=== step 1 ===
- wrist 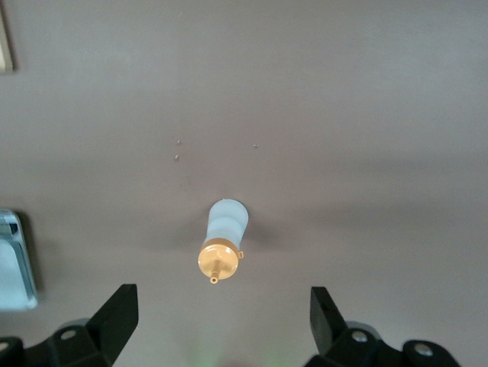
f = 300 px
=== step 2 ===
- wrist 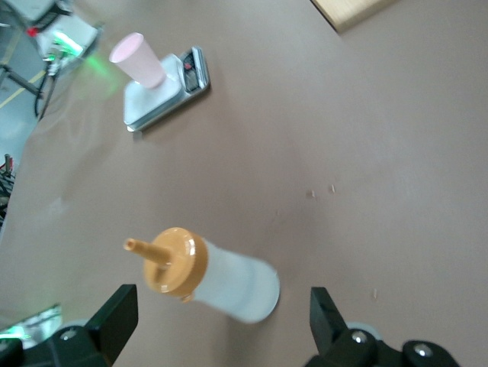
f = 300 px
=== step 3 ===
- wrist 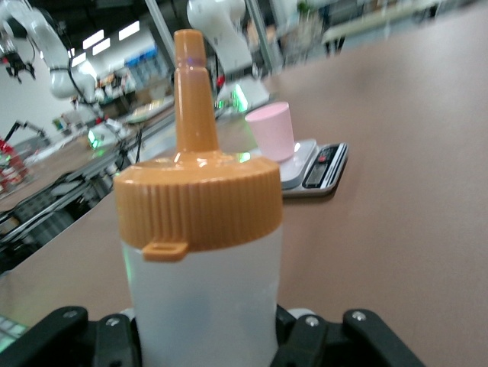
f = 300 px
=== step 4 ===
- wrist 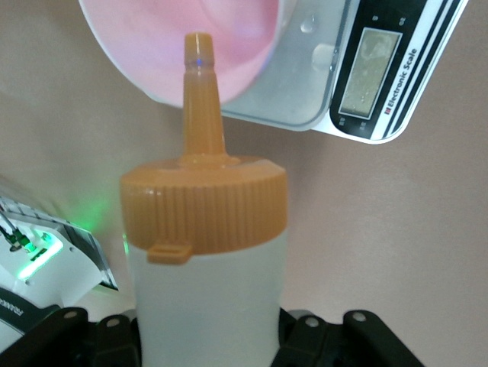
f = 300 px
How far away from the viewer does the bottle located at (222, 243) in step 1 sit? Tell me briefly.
Roughly 15.2 in.
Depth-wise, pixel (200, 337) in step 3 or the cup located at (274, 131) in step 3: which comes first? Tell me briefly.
It's pixel (200, 337) in step 3.
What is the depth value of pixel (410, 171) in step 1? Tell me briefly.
Close to 19.8 in.
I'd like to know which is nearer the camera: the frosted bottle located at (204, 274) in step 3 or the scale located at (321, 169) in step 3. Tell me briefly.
It's the frosted bottle.
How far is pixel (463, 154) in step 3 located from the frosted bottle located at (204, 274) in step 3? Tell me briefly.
Approximately 17.9 in.
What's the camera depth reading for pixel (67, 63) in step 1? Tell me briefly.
It's about 18.6 in away.
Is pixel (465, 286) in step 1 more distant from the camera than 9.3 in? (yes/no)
yes
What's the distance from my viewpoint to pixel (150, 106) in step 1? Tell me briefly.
Roughly 19.1 in from the viewpoint.
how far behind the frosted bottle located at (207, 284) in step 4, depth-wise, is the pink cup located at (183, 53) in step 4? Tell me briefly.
The gap is 4.7 in.
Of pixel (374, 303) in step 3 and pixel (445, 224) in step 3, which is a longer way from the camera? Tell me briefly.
Looks like pixel (445, 224) in step 3.
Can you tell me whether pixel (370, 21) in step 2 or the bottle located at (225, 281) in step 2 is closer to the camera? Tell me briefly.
Closer: the bottle located at (225, 281) in step 2
